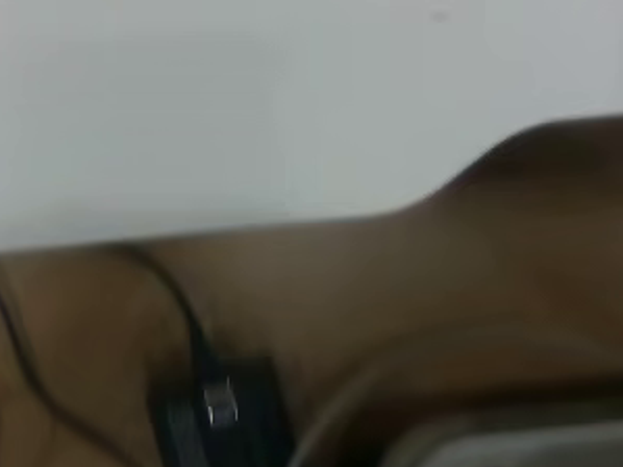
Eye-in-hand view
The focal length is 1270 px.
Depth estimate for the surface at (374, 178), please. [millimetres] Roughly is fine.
417 mm
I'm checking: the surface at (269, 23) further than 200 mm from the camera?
yes
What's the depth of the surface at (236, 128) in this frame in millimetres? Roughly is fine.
413 mm
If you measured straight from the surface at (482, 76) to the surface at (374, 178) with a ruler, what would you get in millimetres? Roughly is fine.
48 mm
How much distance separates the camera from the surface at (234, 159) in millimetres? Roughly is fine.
413 mm
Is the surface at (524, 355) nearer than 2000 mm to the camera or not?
yes
